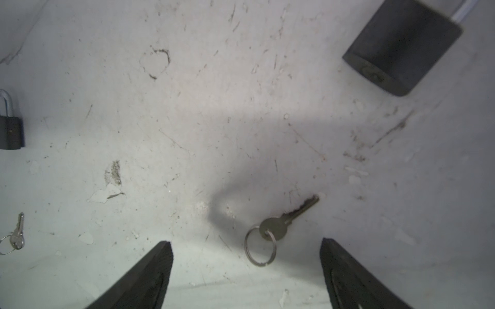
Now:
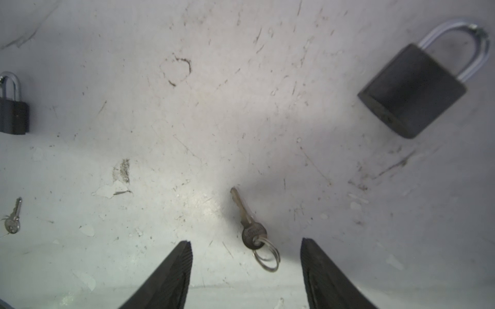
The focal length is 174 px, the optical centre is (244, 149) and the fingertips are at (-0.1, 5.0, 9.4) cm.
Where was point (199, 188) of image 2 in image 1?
[190, 181]
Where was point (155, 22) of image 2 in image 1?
[131, 16]
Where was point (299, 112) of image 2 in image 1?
[283, 86]
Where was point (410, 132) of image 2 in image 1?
[404, 87]
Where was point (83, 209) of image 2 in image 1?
[80, 217]
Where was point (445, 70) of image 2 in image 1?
[436, 11]
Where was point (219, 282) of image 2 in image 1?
[219, 278]
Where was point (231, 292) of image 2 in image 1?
[233, 287]
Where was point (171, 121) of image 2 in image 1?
[155, 115]
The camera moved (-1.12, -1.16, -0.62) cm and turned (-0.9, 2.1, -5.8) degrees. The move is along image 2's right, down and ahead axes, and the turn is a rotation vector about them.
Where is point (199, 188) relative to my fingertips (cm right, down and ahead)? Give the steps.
Same point in image 1: (190, 181)
Lens distortion: small
Without the rotation = (190, 181) rotated by (0.9, -2.1, 5.8) degrees = (180, 173)
Shift in x = 180 - 199 = -19 px
Pixels from centre = 180 - 244 = -64 px
Depth = (focal length * move right - pixels from centre * move ahead) / shift = (174 * (-1.12) - (-64) * (-0.62)) / (-19) = (-194.88 - 39.68) / (-19) = -234.56 / (-19) = 12.3 cm
Right of the camera: about -3.2 cm
Down from the camera: about 2.6 cm
From the fingertips = (right, down, depth) - fingertips = (-3.2, 2.6, 12.3) - (-0.1, 5.0, 9.4) = (-3.1, -2.4, 2.9) cm
Is that point where the fingertips would close? no
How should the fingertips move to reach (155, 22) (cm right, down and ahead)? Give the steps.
Same point in image 1: (131, 16)
Lens distortion: small
Without the rotation = (131, 16) rotated by (0.9, -2.1, 5.8) degrees = (135, -3)
Shift in y = -3 - 22 = -25 px
Pixels from centre = -3 - 149 = -152 px
Depth = (focal length * move down - pixels from centre * move ahead) / shift = (174 * (-1.16) - (-152) * (-0.62)) / (-25) = (-201.84 - 94.24) / (-25) = -296.08 / (-25) = 11.8 cm
Right of the camera: about -6.0 cm
Down from the camera: about -8.1 cm
From the fingertips = (right, down, depth) - fingertips = (-6.0, -8.1, 11.8) - (-0.1, 5.0, 9.4) = (-5.9, -13.1, 2.4) cm
Is that point where the fingertips would close? no
